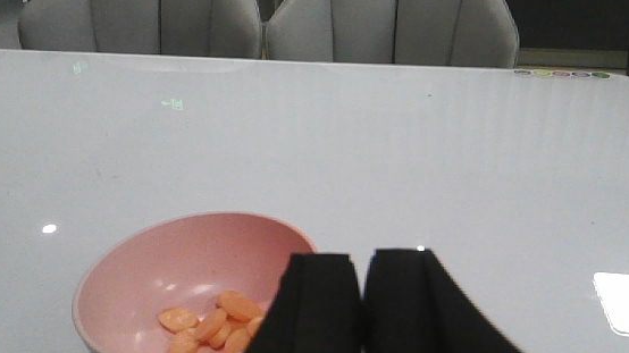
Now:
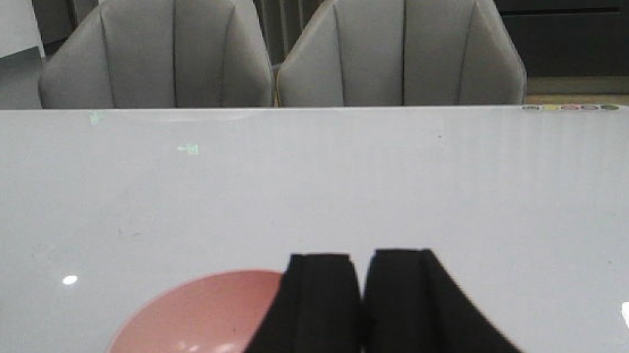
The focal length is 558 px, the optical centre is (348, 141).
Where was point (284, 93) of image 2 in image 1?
[272, 45]
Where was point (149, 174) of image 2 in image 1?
[130, 118]
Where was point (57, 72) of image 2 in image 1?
[37, 13]
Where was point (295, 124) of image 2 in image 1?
[283, 76]
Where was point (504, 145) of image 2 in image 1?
[494, 107]
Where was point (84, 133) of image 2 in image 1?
[64, 75]
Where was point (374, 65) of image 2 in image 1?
[365, 22]
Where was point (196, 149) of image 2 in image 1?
[180, 96]
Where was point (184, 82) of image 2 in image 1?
[170, 29]
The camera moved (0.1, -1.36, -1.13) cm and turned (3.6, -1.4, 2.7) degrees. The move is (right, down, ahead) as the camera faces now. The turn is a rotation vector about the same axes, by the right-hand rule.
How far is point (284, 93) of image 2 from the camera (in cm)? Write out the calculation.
Same point in image 1: (272, 45)
Lens distortion: small
Corrected for the turn = (272, 45) rotated by (-3.6, 1.4, -2.7) degrees = (283, 84)
Shift in y = 84 - 93 = -9 px, too small to triangulate
Estimated depth ~ 110.6 cm
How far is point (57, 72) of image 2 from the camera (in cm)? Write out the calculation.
Same point in image 1: (37, 13)
Lens distortion: small
Corrected for the turn = (37, 13) rotated by (-3.6, 1.4, -2.7) degrees = (53, 65)
Shift in y = 65 - 72 = -7 px, too small to triangulate
Estimated depth ~ 114.5 cm
